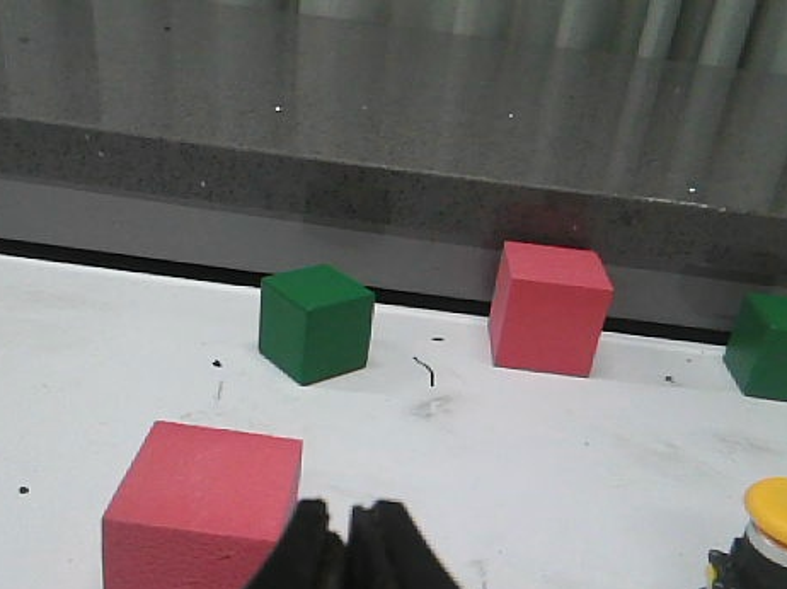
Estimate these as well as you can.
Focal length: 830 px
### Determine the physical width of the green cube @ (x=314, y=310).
2.5 in

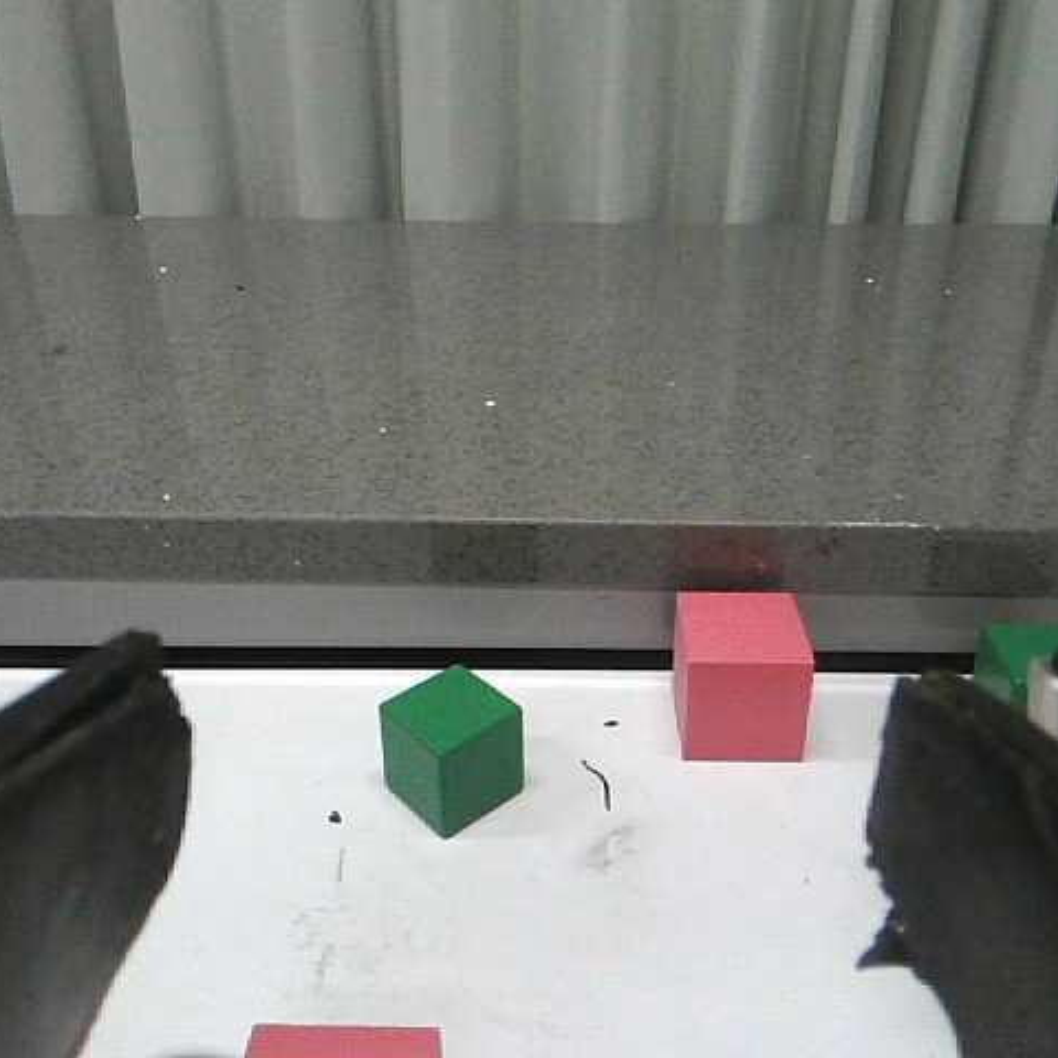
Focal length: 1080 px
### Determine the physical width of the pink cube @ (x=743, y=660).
2.5 in

